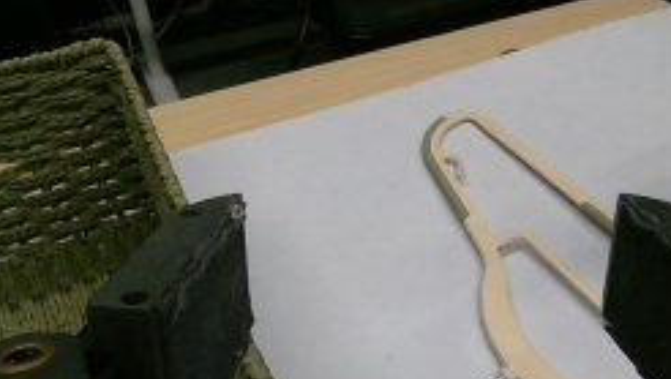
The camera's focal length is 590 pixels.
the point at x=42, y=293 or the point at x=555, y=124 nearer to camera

The point at x=42, y=293.

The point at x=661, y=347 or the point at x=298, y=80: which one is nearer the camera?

The point at x=661, y=347.

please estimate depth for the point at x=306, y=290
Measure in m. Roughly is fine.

0.33 metres.

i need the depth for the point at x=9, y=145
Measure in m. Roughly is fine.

0.32 metres.

